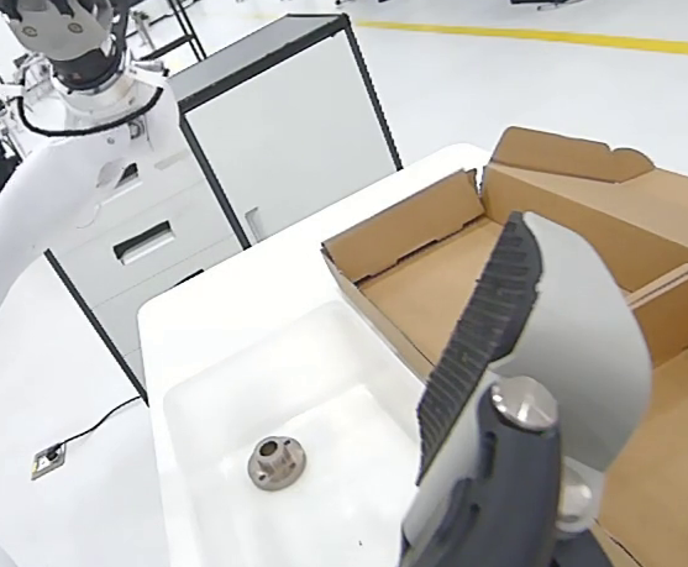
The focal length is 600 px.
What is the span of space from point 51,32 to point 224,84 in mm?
694

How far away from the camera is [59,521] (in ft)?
5.451

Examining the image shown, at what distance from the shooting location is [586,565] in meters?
0.085

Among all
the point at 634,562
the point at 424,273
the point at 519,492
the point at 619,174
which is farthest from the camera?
the point at 619,174

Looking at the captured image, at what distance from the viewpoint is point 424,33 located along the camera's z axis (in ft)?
13.662

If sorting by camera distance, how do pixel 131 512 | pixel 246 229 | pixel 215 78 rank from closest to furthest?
pixel 215 78 → pixel 246 229 → pixel 131 512

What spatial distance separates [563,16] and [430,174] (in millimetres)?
2937

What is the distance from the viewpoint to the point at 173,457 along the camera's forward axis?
2.018ft

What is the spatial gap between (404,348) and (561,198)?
0.237 meters

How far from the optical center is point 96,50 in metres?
0.434

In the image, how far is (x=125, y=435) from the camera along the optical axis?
1.879 m

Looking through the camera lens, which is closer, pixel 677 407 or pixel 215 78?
pixel 677 407

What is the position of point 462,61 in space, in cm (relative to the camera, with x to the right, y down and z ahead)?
(64.0, -124.5, 344.2)

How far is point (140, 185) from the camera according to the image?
1.123 m

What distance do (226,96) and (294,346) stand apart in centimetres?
59.1

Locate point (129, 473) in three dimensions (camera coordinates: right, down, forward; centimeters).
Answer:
(-65.5, 58.0, 173.8)

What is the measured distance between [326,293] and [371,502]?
1.045 ft

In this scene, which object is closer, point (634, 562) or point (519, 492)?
point (519, 492)

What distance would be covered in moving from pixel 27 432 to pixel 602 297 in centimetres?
241.8

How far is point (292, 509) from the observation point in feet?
1.726

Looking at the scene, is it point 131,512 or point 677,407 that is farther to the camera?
point 131,512

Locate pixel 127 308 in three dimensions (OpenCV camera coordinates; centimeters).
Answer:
(-48.6, 6.1, 126.0)

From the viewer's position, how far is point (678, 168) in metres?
1.988
